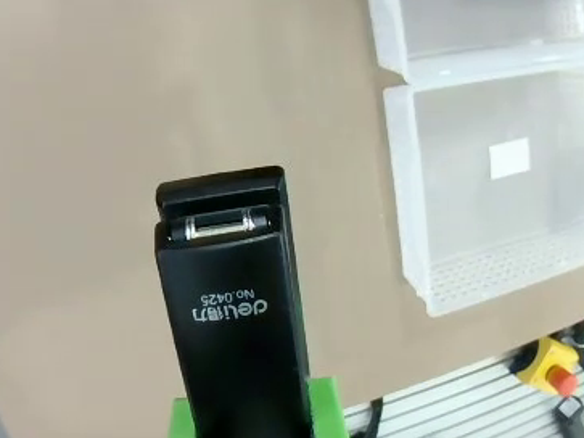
Input: Which is closer to the camera if you compare the desk at (79, 73) and pixel (470, 309)?
Output: The desk at (79, 73).
Input: How far is the black stapler at (234, 332) from me, looking through this camera?
Output: 0.122 meters.
Input: Q: distance between the black stapler at (234, 332) and the desk at (79, 73)?
Output: 0.396 meters.
Input: How far from the camera would you say pixel (322, 20) is?
Output: 0.496 meters.
Input: Estimate the camera's range to pixel (327, 158).
Output: 0.535 meters.
Input: Can you tell how far pixel (551, 55) is from the camera?
Output: 0.498 meters.
